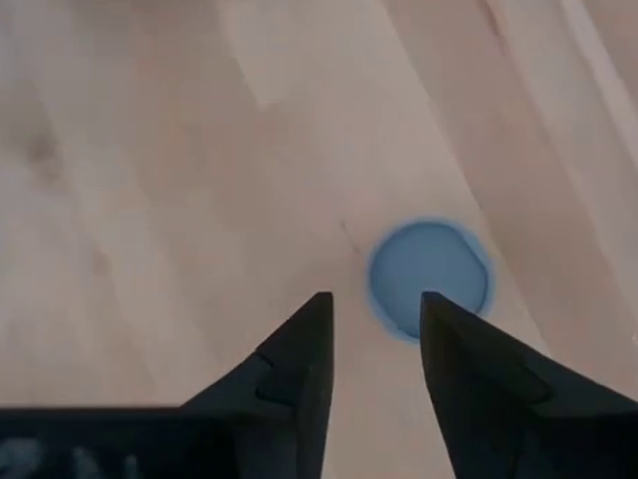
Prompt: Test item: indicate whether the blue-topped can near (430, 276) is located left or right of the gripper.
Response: From what I can see, right.

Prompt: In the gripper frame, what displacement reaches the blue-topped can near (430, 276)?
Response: Go 40 mm to the right, 45 mm down and 111 mm forward.

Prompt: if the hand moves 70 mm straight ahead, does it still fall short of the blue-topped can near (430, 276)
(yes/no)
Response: Yes

